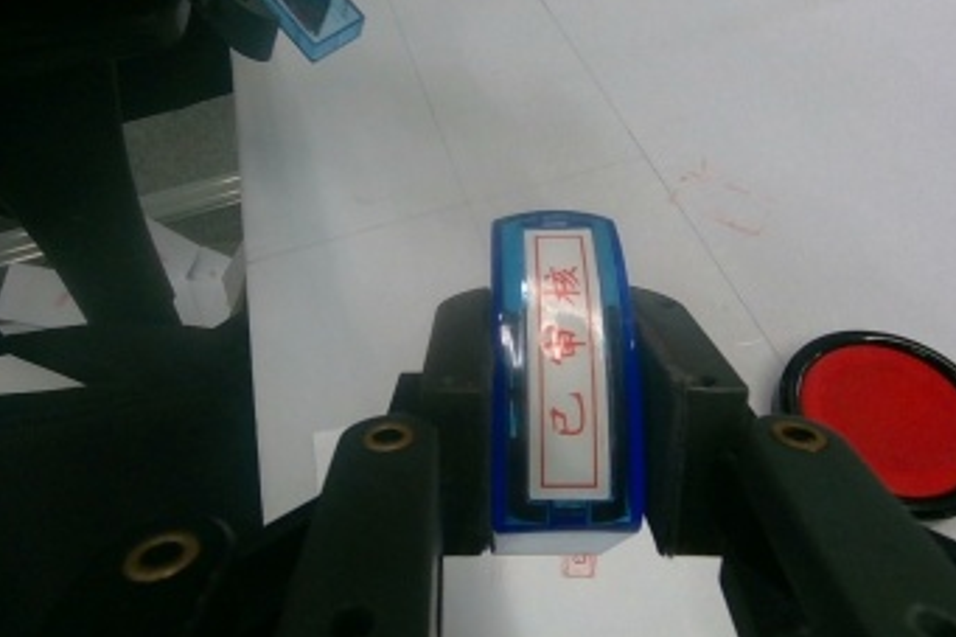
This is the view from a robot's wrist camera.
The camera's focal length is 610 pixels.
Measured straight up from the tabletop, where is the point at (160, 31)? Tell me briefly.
Its height is 0.048 m.
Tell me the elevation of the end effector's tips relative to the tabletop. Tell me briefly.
The tips are 0.116 m up.
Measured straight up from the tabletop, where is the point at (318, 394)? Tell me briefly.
Its height is 0.000 m.
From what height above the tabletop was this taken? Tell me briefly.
It's 0.212 m up.
